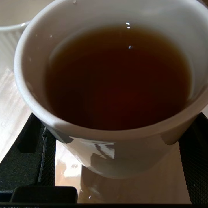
- Which of point (26, 166) and point (175, 164) is at the greater distance from the camera?
= point (175, 164)
- Estimate how far from the lens point (19, 165) is. Report lengths in cm.
= 6.7
- Tell me how far into the scene point (119, 187) sits, measured from the camera. Report lengths in cm.
= 17.2
- Judge whether point (92, 49) lies more than 6 centimetres away from the camera.
= Yes
- How much farther off is point (84, 201) than point (105, 39) (cm)?
= 7.0
- How far is point (175, 164) away from point (92, 49) (cm)?
= 13.9
- how far point (84, 201) from point (26, 166)
Report lengths in cm.
= 12.1
